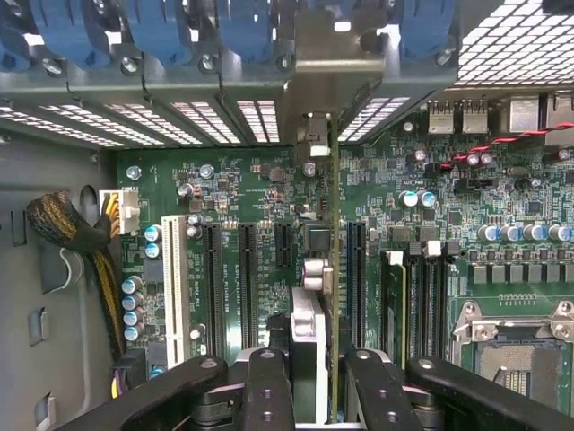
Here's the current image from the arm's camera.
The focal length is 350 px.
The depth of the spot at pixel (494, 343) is 20 cm.
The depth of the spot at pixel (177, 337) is 20 cm.
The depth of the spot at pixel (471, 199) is 20 cm.
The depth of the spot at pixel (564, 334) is 20 cm.
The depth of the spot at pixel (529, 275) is 20 cm.
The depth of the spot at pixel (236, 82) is 9 cm.
